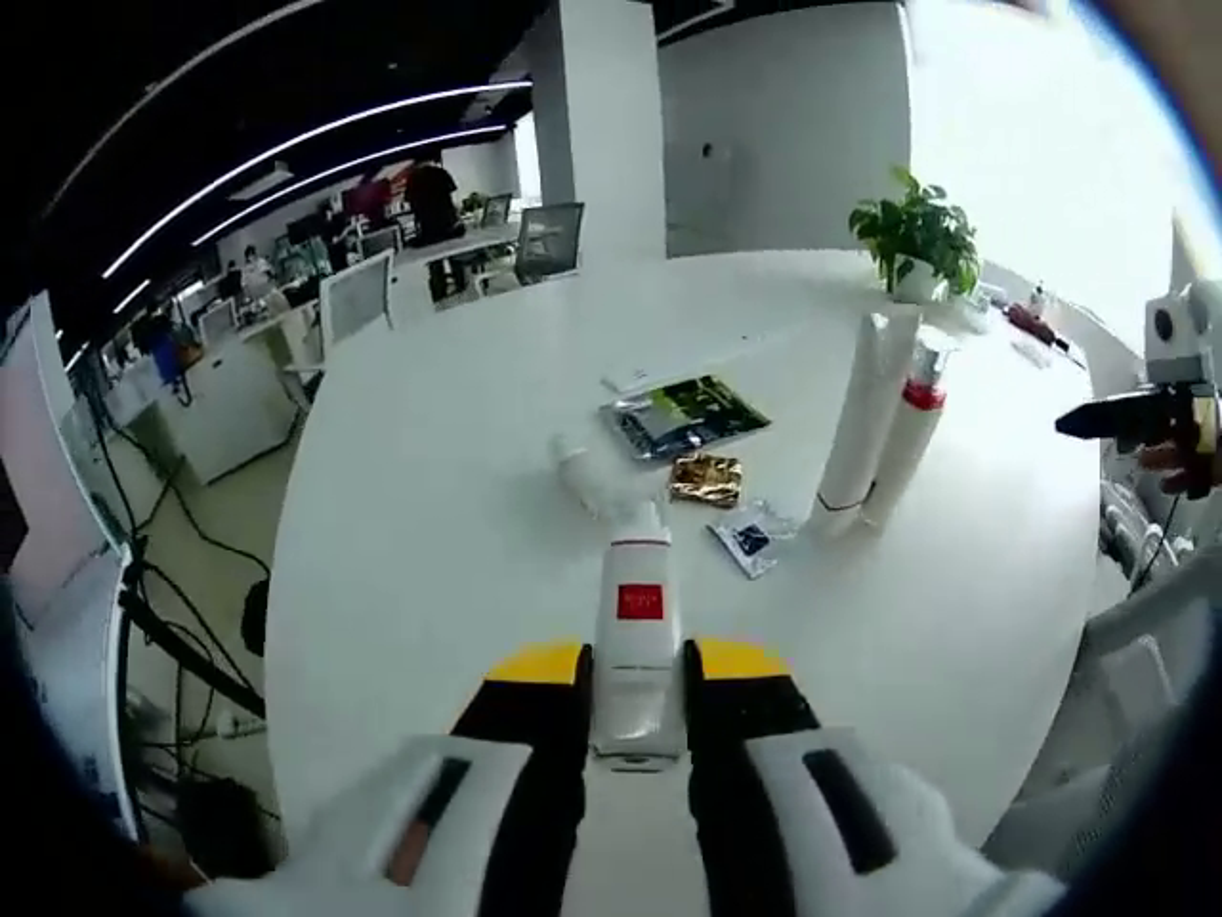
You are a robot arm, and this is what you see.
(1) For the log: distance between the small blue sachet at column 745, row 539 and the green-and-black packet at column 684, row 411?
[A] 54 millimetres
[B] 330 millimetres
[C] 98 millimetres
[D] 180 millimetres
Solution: D
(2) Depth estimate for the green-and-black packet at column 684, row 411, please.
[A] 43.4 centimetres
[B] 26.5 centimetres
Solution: A
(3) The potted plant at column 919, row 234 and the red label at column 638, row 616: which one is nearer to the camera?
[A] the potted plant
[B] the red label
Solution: B
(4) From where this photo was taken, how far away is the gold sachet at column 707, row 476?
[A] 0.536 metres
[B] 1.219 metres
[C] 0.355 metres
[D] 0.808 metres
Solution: C
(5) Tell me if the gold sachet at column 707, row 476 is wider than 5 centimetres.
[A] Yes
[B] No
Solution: A
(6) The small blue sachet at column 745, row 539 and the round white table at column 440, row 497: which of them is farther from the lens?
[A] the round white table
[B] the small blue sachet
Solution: A
